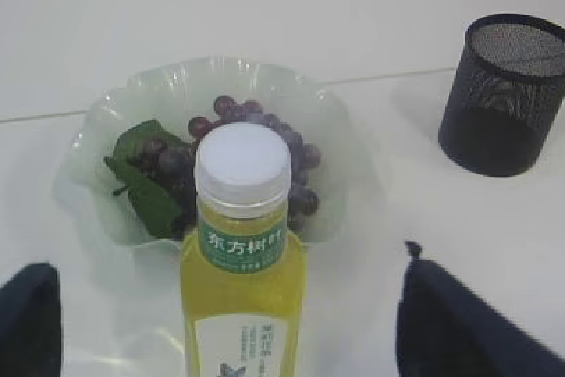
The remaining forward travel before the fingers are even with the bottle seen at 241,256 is 15.7 centimeters.
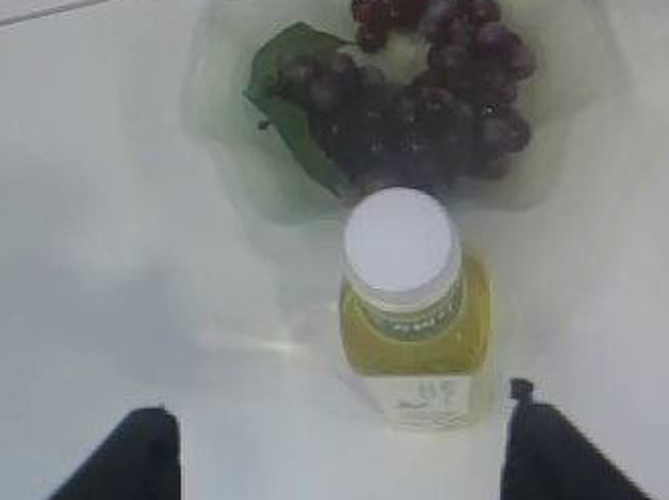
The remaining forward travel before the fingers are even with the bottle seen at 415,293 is 20.1 centimeters.
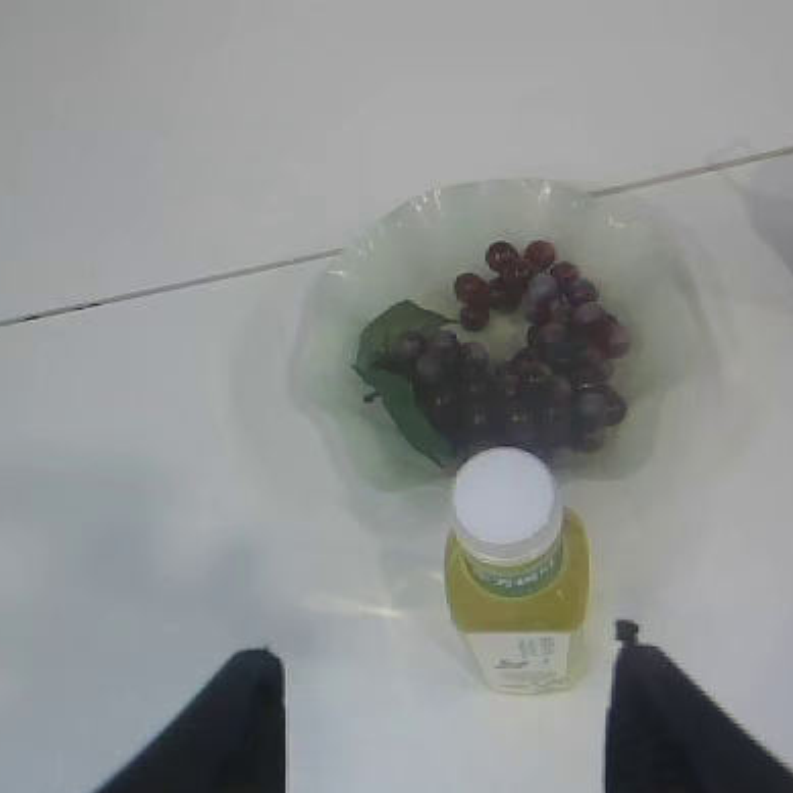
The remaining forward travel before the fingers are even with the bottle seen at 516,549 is 21.8 centimeters.
